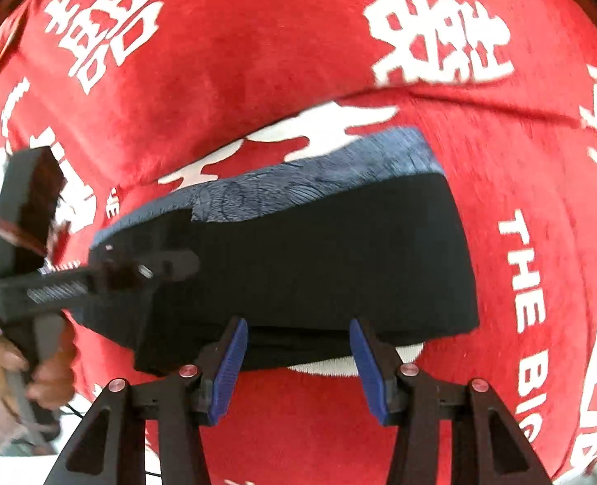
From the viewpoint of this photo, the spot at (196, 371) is seven centimetres away.
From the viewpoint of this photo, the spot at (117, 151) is thirty-four centimetres away.
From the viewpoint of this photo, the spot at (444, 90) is twenty-two centimetres away.
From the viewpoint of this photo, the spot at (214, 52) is twenty centimetres away.
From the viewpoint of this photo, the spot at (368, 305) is sixteen centimetres away.
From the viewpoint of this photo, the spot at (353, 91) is twenty-three centimetres away.
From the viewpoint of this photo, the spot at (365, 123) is twenty-six centimetres away.
